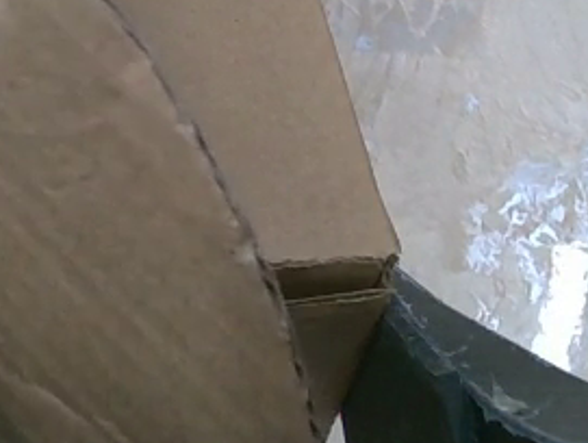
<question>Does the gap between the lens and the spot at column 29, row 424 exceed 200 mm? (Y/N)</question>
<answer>N</answer>
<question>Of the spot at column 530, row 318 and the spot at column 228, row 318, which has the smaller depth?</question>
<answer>The spot at column 228, row 318</answer>
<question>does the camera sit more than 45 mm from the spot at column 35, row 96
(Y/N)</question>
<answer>Y</answer>
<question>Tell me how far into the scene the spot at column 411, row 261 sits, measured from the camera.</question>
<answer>About 339 mm</answer>
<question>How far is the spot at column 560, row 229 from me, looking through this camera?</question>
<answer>About 346 mm</answer>
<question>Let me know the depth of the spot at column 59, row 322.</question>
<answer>About 86 mm</answer>
